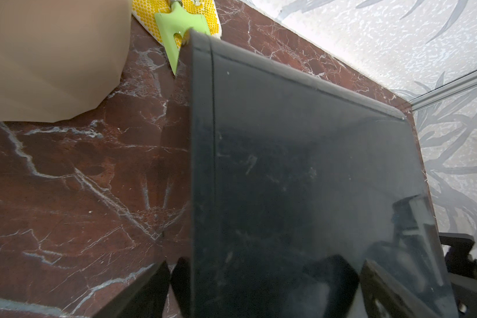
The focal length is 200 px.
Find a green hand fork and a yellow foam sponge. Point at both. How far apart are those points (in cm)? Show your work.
Green hand fork: pixel (175, 22), depth ≈ 26.5 cm
Yellow foam sponge: pixel (149, 3), depth ≈ 25.9 cm
Gap across the image ≈ 3.7 cm
Depth gap = 26.5 - 25.9 = 0.6 cm
Straight-line distance = √(gap across the image² + depth gap²) = √(3.7² + 0.6²) = 3.7 cm
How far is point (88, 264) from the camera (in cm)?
18.1
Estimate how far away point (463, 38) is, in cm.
49.3
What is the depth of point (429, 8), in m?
0.424
